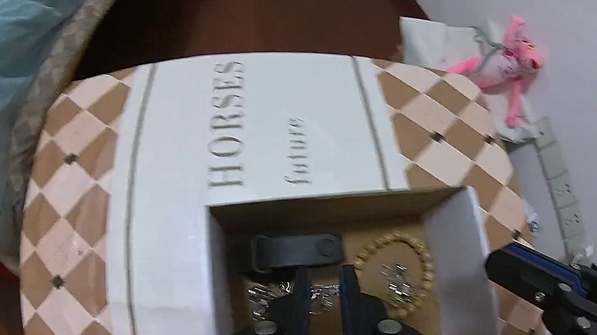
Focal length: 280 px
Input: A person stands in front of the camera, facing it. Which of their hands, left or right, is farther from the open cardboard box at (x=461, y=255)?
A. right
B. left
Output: A
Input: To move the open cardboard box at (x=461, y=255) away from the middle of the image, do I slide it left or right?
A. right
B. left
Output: A
